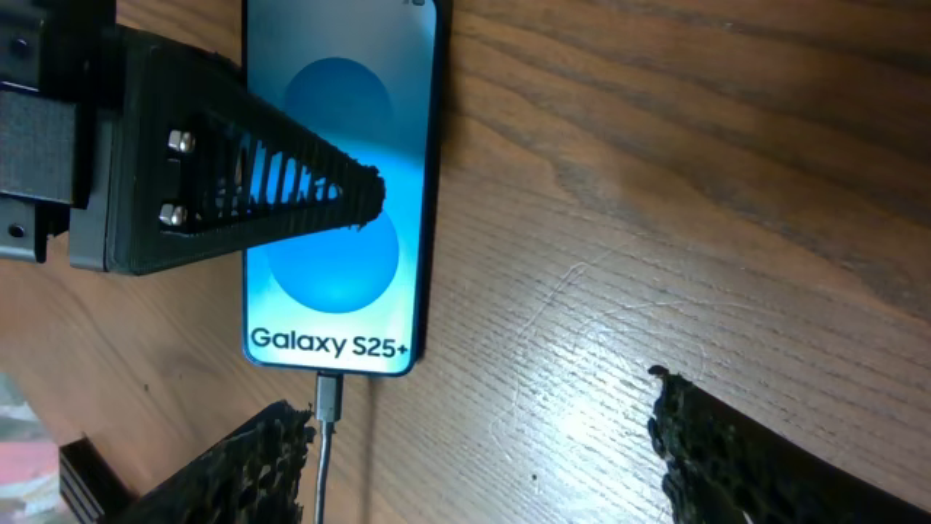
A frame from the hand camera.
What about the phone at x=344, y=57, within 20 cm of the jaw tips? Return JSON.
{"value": true}
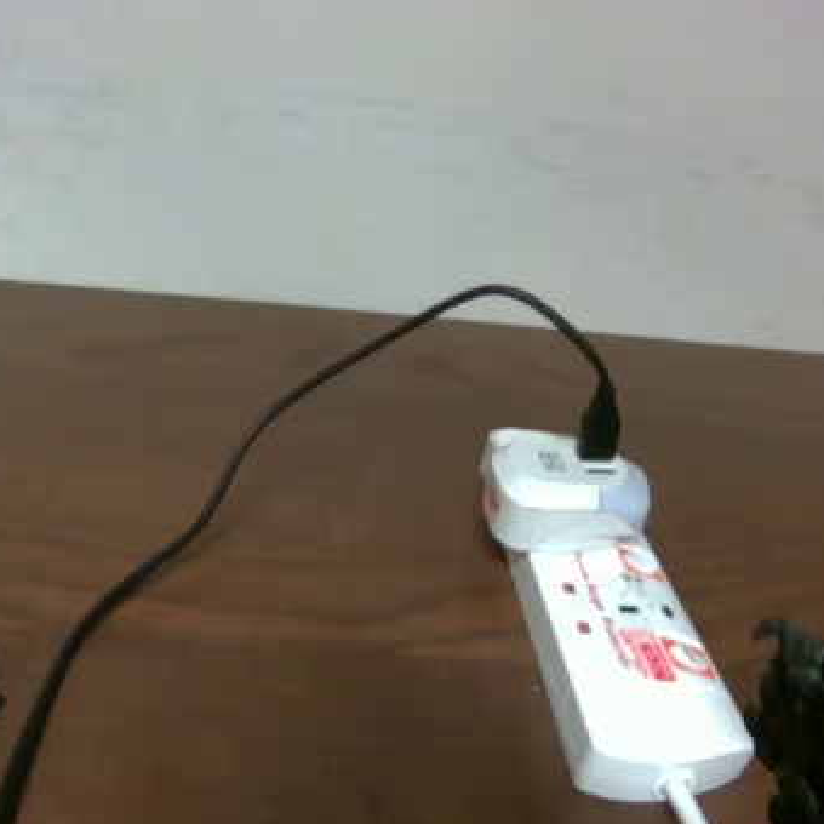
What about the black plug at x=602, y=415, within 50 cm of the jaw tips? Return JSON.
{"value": true}
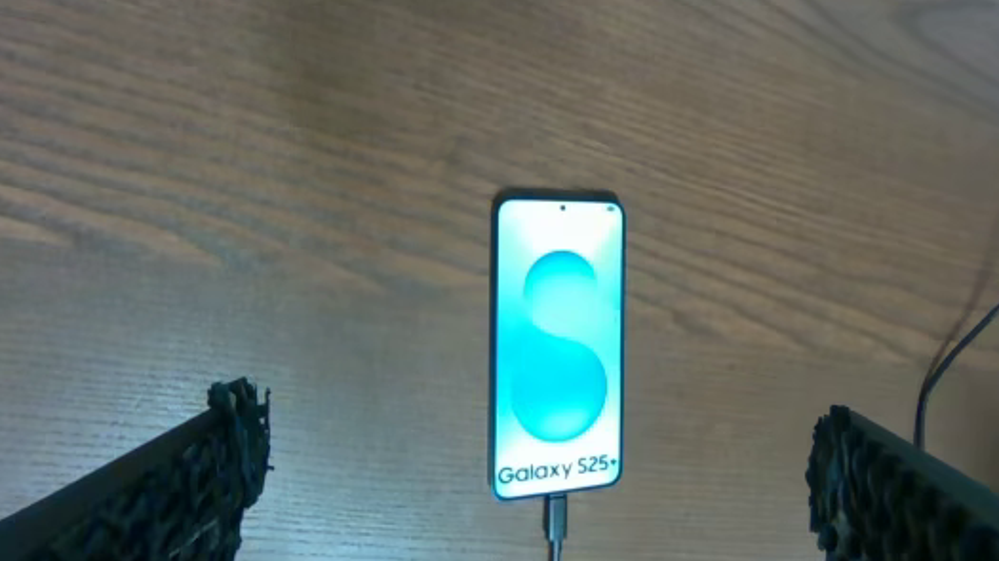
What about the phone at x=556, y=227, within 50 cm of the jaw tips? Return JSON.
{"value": true}
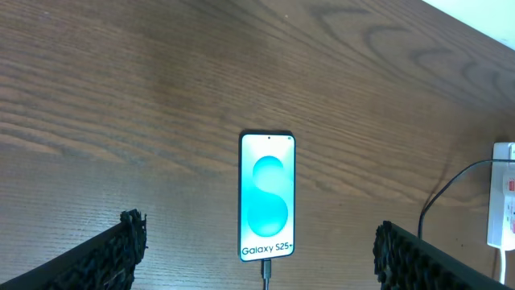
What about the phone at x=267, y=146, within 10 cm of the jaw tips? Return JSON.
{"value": false}
